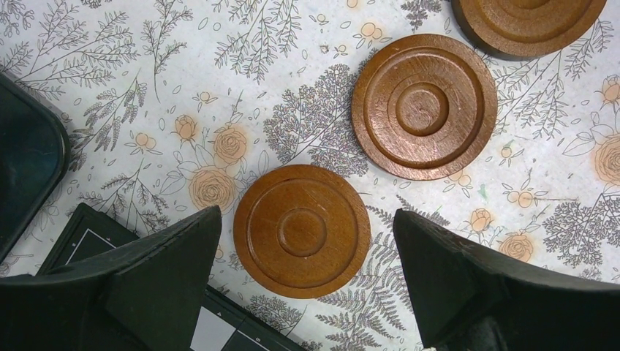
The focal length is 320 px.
(1) Tell me if the end coaster @ (x=302, y=223) would slide into a 7 centimeters opening without touching the sides.
A) No
B) Yes
Solution: A) No
